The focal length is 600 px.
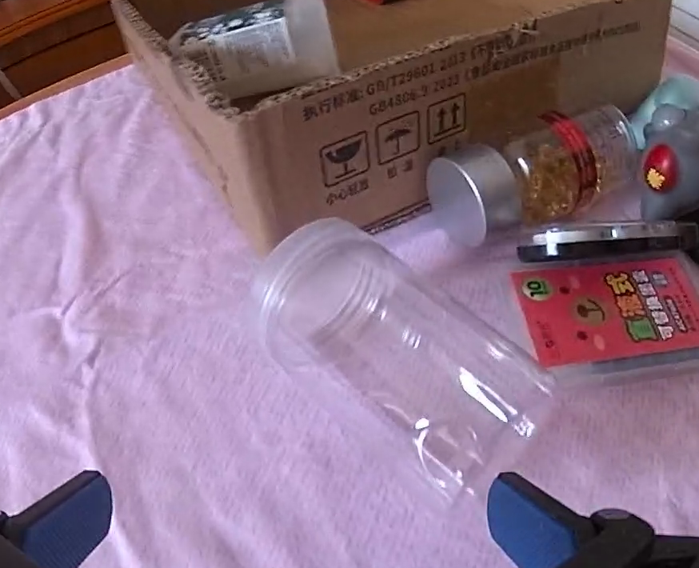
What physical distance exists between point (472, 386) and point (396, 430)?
1.23 inches

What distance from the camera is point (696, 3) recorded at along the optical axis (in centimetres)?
51.6

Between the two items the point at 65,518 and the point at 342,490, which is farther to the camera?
the point at 342,490

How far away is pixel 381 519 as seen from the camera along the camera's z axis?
6.72 inches

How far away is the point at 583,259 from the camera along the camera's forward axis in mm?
221

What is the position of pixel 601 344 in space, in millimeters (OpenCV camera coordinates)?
(89, 20, 196)

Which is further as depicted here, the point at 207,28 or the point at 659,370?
the point at 207,28

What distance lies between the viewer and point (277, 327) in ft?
0.594

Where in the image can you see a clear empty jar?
[404, 352]

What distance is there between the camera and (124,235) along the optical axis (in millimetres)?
266

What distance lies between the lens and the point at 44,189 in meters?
0.300

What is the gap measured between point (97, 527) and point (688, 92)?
0.309 metres

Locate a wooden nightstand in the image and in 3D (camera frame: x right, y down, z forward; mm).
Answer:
(52, 16), at (-422, -404, 733)

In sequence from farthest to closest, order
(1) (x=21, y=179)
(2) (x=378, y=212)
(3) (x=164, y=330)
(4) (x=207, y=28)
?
(1) (x=21, y=179) > (4) (x=207, y=28) > (2) (x=378, y=212) > (3) (x=164, y=330)

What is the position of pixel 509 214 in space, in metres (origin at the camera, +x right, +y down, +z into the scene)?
(0.061, -0.027, 0.221)

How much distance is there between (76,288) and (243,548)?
142mm

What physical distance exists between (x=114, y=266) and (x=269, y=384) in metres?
0.099

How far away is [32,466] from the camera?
0.612 feet

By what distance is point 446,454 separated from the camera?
18.4 cm
